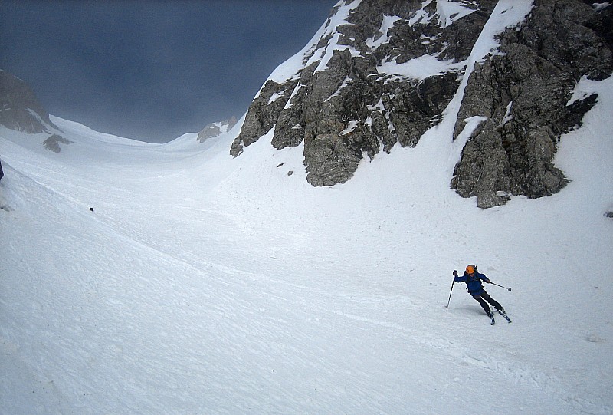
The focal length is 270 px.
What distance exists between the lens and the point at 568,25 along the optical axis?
21375mm

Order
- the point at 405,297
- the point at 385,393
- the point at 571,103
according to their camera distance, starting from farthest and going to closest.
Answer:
the point at 571,103, the point at 405,297, the point at 385,393

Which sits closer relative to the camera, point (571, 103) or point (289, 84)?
point (571, 103)

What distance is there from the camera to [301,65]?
157ft

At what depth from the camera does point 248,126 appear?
43.9m

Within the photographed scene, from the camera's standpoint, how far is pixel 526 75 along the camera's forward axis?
71.0ft

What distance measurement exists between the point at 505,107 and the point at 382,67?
19.0 meters

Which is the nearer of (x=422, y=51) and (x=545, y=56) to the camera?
(x=545, y=56)

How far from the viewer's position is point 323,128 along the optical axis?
3161 centimetres

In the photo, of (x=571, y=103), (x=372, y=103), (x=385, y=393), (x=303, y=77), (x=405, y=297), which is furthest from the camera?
(x=303, y=77)

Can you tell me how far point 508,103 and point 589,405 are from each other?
22933mm

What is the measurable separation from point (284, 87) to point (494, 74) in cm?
2974

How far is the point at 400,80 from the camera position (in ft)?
107

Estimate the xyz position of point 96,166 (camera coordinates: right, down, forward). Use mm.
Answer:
(-35723, -7027, 45812)

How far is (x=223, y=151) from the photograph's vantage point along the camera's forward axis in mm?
49062

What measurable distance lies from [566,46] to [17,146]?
6859 centimetres

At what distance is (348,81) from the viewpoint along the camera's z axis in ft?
114

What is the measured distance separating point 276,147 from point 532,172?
26981 mm

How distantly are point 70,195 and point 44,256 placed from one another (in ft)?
57.7

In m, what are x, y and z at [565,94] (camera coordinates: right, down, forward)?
(18.69, -8.12, 19.44)

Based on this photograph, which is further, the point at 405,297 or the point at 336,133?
the point at 336,133

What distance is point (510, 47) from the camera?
2320cm

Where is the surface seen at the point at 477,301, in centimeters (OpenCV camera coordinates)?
(660, 363, 1039)
